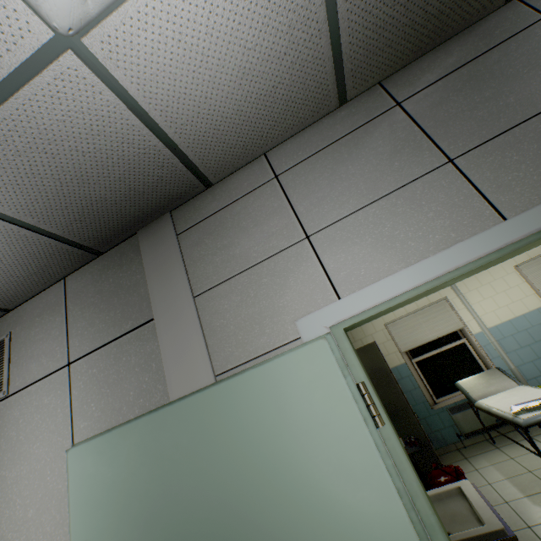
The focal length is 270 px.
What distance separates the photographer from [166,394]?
1.55 metres

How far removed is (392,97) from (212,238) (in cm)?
138

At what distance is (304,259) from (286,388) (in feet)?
2.17

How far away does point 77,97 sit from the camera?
3.84 feet

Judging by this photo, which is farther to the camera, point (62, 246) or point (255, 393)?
point (62, 246)

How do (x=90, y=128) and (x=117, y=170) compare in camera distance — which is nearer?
(x=90, y=128)

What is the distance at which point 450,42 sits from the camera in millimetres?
1578

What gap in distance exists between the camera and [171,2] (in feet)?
3.35

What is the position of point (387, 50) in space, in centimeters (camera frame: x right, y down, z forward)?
(65, -121, 149)

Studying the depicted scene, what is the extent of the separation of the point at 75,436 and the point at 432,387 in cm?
585

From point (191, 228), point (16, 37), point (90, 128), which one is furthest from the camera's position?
point (191, 228)

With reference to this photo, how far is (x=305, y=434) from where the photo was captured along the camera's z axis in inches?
44.4

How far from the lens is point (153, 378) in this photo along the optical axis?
1613 mm

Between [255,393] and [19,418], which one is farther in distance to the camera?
[19,418]

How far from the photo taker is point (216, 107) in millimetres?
1423

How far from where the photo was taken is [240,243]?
1.67 meters

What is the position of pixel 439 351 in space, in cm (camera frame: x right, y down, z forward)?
(341, 162, 544)

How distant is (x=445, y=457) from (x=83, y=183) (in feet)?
20.9

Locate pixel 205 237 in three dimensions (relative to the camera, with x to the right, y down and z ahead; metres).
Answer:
(-0.43, -0.22, 1.78)

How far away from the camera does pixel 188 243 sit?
182 cm

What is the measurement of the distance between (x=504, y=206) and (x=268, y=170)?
4.13 feet

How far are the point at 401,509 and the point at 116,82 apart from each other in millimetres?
2045

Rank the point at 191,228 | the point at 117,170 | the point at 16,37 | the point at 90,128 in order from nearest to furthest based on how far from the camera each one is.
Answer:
the point at 16,37
the point at 90,128
the point at 117,170
the point at 191,228
